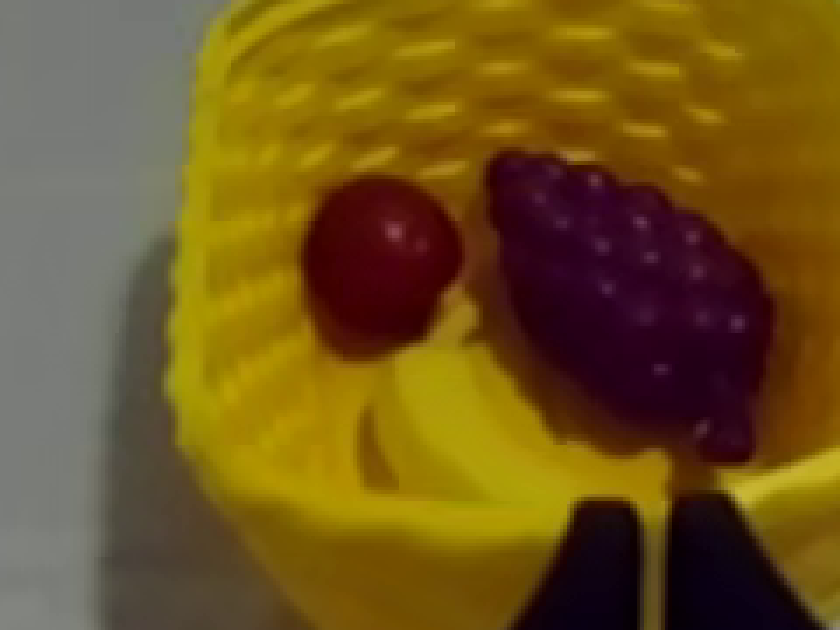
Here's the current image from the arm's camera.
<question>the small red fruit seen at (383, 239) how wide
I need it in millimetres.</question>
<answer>49 mm</answer>
